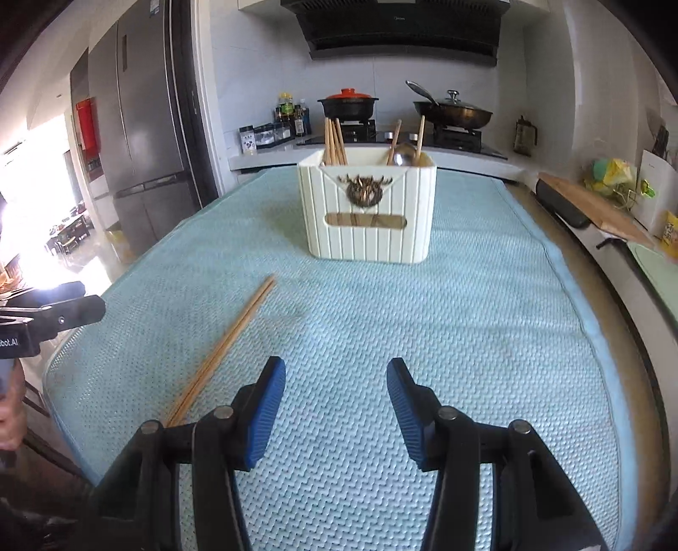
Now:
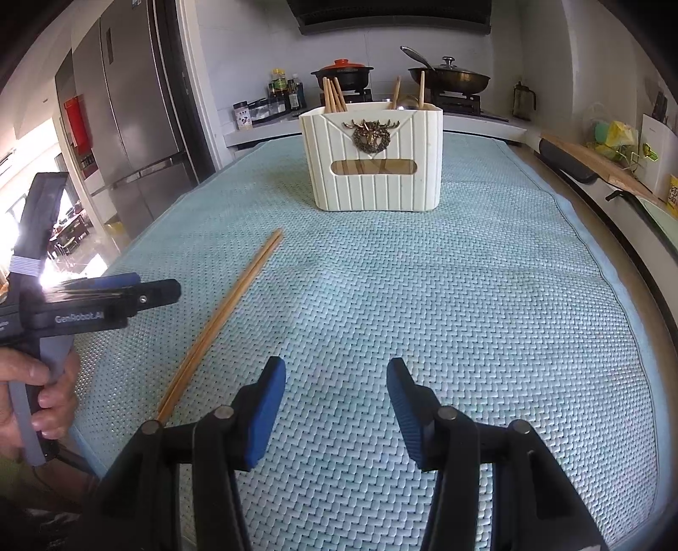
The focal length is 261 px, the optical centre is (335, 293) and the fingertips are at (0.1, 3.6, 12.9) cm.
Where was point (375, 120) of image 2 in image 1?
[369, 175]
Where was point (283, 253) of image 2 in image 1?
[274, 300]
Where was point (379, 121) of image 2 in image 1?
[373, 176]
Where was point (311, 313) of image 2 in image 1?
[295, 365]
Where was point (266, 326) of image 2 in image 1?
[255, 373]
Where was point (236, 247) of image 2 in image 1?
[231, 288]
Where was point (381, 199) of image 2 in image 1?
[371, 251]
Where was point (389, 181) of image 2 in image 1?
[379, 235]
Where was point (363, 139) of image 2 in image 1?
[357, 194]
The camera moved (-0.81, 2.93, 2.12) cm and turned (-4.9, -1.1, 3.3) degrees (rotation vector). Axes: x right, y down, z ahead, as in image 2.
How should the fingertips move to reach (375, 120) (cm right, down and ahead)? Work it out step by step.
In image 1: (369, 175)
Lens distortion: too large to triangulate
Depth by eye ≈ 22.2 cm
Right of the camera ≈ 4.2 cm
Down from the camera ≈ -17.8 cm
From the fingertips = (right, down, depth) - fingertips = (4.2, -17.8, 22.2) - (0.1, 3.6, 12.9) = (4.1, -21.4, 9.3) cm
Is that point where the fingertips would close? no
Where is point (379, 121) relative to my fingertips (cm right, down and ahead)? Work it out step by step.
In image 1: (373, 176)
Lens distortion: too large to triangulate
Depth by eye ≈ 22.2 cm
Right of the camera ≈ 4.6 cm
Down from the camera ≈ -17.7 cm
From the fingertips = (right, down, depth) - fingertips = (4.6, -17.7, 22.2) - (0.1, 3.6, 12.9) = (4.5, -21.3, 9.3) cm
Is that point where the fingertips would close? no
